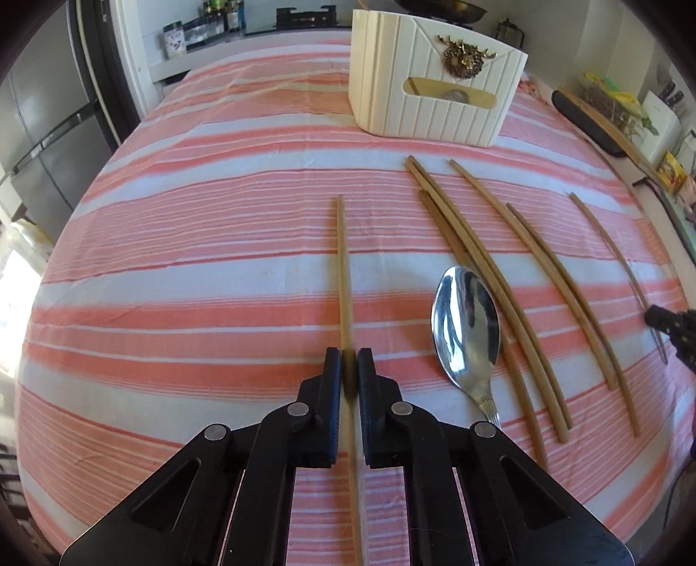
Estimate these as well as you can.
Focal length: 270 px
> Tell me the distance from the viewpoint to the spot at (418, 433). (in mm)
64 mm
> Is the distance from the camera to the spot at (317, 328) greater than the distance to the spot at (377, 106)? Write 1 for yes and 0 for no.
0
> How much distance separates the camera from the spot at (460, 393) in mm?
119 mm
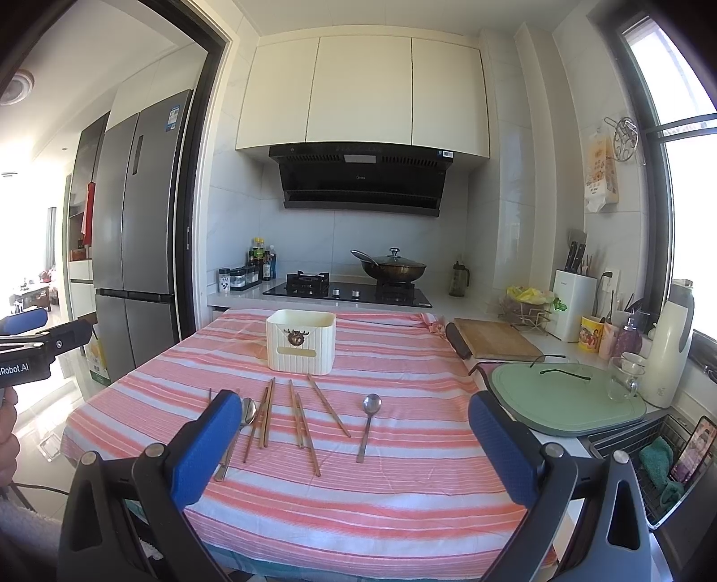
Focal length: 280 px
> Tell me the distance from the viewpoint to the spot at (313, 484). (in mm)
326 mm
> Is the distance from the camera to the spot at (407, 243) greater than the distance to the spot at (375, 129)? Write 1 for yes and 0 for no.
1
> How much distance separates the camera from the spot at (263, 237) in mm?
1620 mm
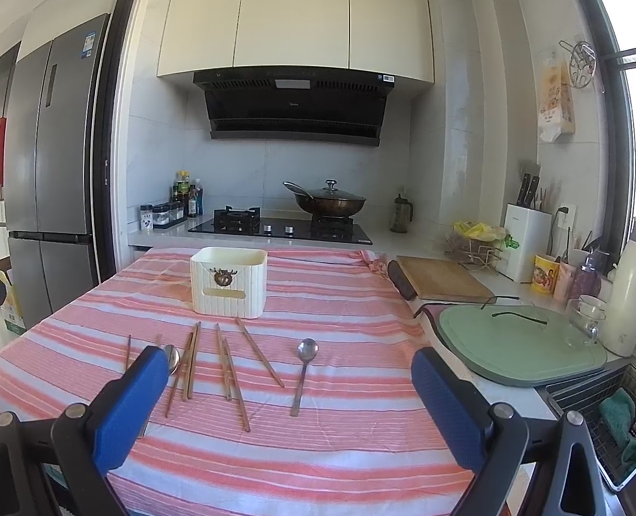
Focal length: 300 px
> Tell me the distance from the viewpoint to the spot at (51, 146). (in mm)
865 mm
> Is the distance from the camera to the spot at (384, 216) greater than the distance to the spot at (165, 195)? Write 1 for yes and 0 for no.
1
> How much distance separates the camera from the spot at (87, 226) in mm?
968 mm
